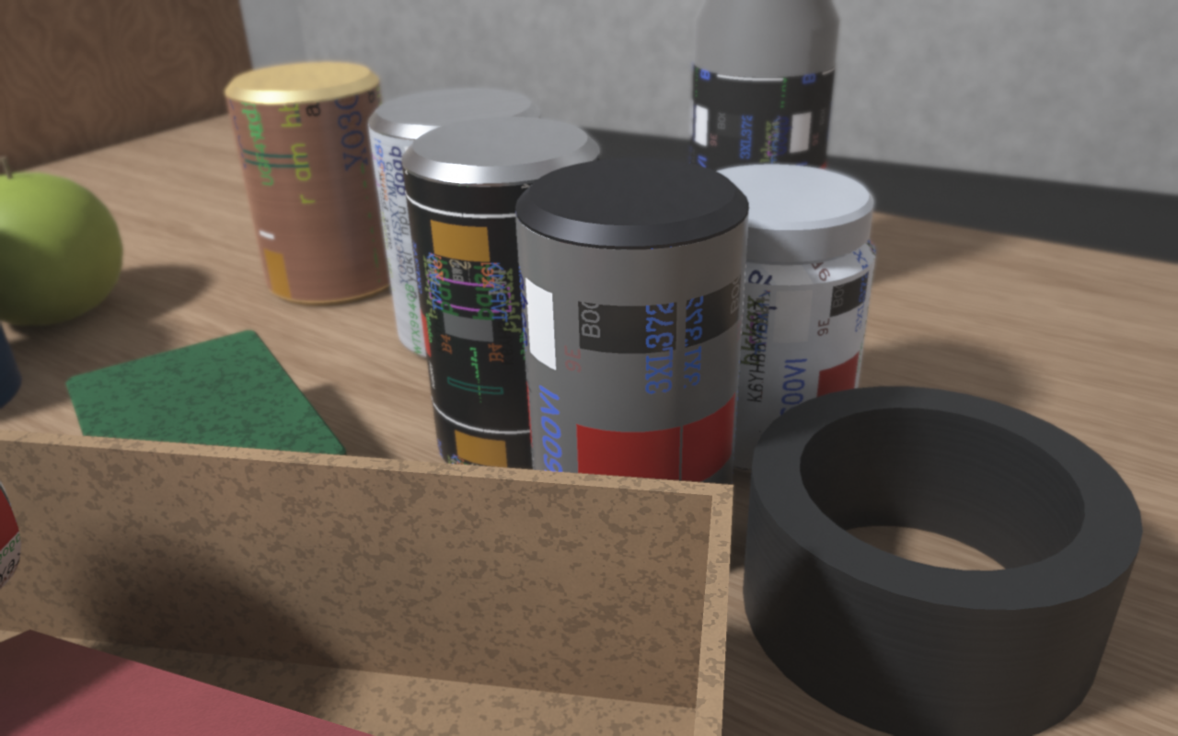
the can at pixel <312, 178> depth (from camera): 448 millimeters
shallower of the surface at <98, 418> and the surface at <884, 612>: the surface at <884, 612>
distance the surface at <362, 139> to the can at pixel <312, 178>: 31 millimeters
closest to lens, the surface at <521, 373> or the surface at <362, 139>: the surface at <521, 373>
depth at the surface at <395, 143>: 377 millimeters
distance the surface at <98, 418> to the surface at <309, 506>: 136 millimeters
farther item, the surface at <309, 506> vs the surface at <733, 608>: the surface at <733, 608>
